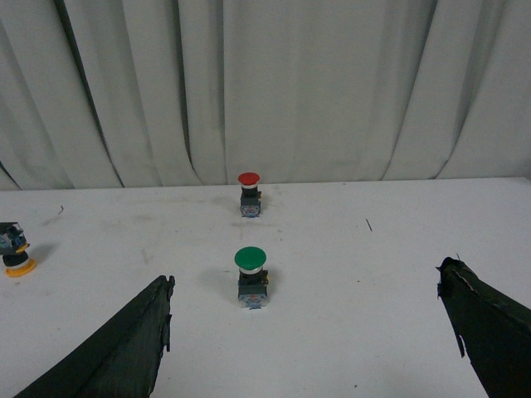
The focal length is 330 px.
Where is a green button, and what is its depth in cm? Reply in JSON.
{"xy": [250, 259], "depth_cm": 39.1}
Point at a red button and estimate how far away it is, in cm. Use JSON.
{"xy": [247, 178], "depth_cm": 58.1}
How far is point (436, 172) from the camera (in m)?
0.702
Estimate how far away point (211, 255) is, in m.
0.517
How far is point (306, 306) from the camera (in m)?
0.424
